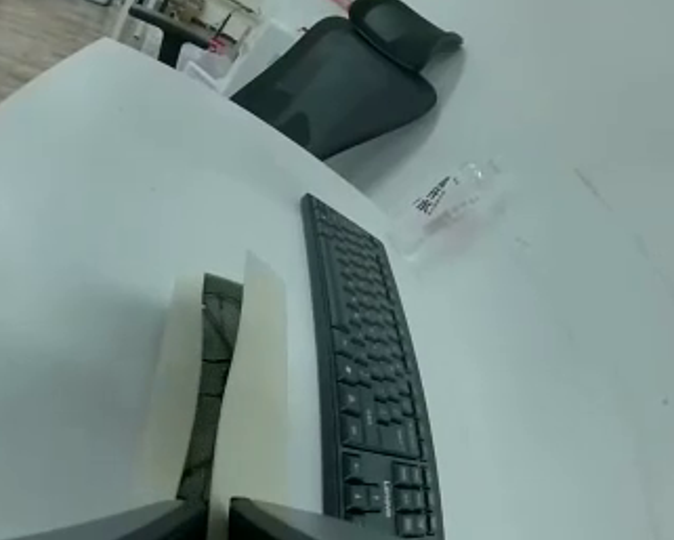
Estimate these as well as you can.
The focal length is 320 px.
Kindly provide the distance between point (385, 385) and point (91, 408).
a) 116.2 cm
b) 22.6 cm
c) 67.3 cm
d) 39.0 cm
b)
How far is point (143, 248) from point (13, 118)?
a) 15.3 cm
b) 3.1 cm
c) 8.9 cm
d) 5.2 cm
a)
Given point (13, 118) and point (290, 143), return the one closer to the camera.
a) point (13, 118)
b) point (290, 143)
a)
